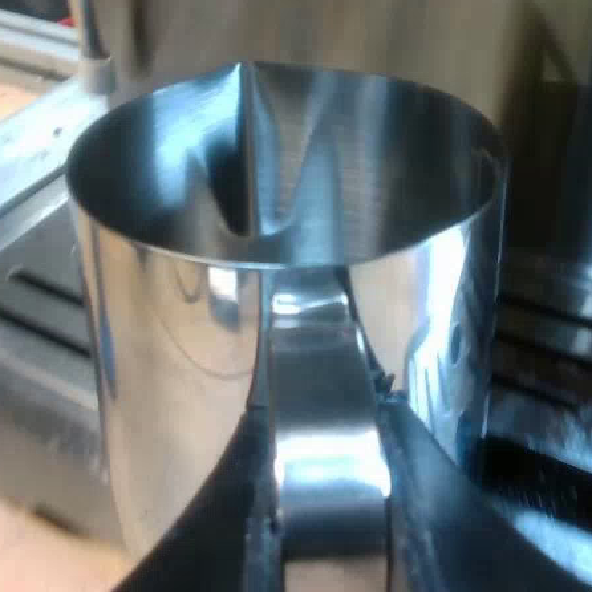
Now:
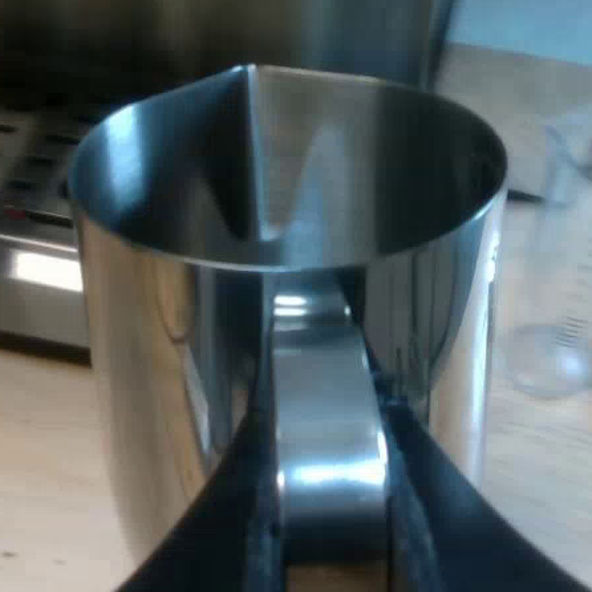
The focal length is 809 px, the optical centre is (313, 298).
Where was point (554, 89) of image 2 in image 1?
out of view
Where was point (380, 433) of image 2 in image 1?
moved
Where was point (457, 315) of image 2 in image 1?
moved
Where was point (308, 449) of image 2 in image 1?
moved
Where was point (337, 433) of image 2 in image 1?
moved
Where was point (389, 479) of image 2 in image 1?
moved
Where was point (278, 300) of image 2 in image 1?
moved
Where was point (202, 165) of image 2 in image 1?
moved
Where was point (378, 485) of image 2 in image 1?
moved
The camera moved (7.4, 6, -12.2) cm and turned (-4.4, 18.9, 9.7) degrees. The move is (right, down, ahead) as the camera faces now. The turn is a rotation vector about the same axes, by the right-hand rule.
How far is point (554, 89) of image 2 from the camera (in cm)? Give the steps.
Match in image 1: out of view, so can't triangulate
Depth ≈ 37.8 cm
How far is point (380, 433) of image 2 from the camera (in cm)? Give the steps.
Match in image 1: it moved, so can't triangulate
Depth ≈ 9.1 cm
